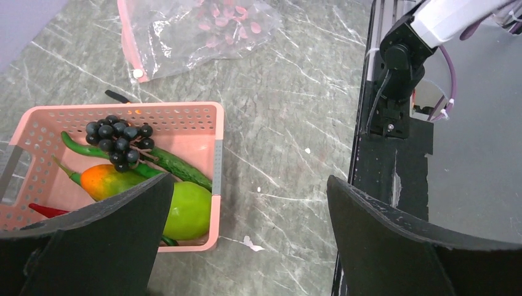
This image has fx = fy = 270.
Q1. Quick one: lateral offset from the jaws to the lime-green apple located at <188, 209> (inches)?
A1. 3.3 to the left

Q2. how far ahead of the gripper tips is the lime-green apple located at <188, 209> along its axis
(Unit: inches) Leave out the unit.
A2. 2.7

